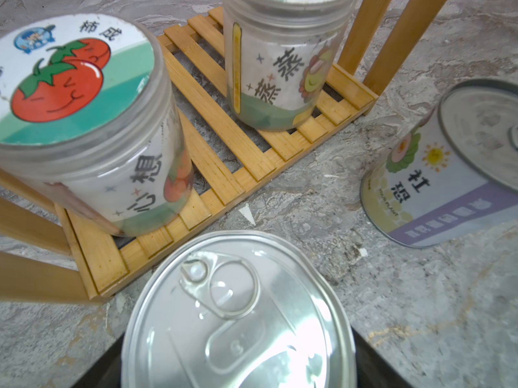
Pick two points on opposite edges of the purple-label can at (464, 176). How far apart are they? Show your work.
True span ≈ 7.4 cm
Edges: (440, 98), (481, 228)
Span in pixels = √((481 - 440)² + (228 - 98)²) = 136 px
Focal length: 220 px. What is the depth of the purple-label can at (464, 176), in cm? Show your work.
Depth = focal length · true span / span in pixels = 220 · 7.4 / 136 = 12.0 cm
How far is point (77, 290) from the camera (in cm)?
12.7
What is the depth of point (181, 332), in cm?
7.5
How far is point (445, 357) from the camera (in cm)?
14.2
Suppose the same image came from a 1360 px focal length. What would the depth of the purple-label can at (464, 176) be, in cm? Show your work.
Depth = focal length · true span / span in pixels = 1360 · 7.4 / 136 = 74.0 cm
